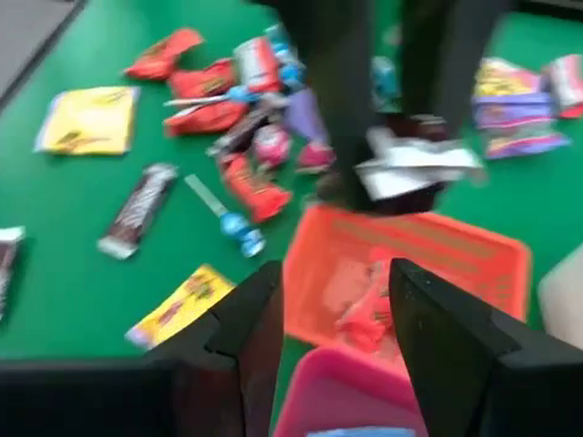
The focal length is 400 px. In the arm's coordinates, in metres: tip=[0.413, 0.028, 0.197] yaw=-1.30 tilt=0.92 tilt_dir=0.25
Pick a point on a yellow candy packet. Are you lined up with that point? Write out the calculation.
Yellow candy packet: pixel (88, 123)
Going straight down, the gripper lands at: (306, 382)
Gap right in the image ≈ -0.203 m
Gap up in the image ≈ 0.232 m
Image right, in the arm's axes = (cos(yaw), sin(yaw)) = (cos(-1.30), sin(-1.30)) = (0.267, -0.964)
Image up, in the arm's axes = (-sin(yaw), cos(yaw)) = (0.964, 0.267)
Move = gap right × image right + gap up × image up = -0.203 × (0.267, -0.964) + 0.232 × (0.964, 0.267) = (0.169, 0.258) m
Target = tip + move = (0.413, 0.028) + (0.169, 0.258) = (0.582, 0.286) m
Distance to move = √(0.169² + 0.258²) = 0.308 m
Lined up (within 0.02 m)? 0.308 ≥ 0.02, so no
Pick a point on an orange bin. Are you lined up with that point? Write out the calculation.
Orange bin: pixel (480, 259)
Going straight down, the gripper lands at: (306, 382)
Gap right in the image ≈ 0.128 m
Gap up in the image ≈ 0.085 m
Image right, in the arm's axes = (cos(yaw), sin(yaw)) = (cos(-1.30), sin(-1.30)) = (0.267, -0.964)
Image up, in the arm's axes = (-sin(yaw), cos(yaw)) = (0.964, 0.267)
Move = gap right × image right + gap up × image up = 0.128 × (0.267, -0.964) + 0.085 × (0.964, 0.267) = (0.116, -0.101) m
Target = tip + move = (0.413, 0.028) + (0.116, -0.101) = (0.529, -0.073) m
Distance to move = √(0.116² + (-0.101)²) = 0.154 m
Lined up (within 0.02 m)? 0.154 ≥ 0.02, so no
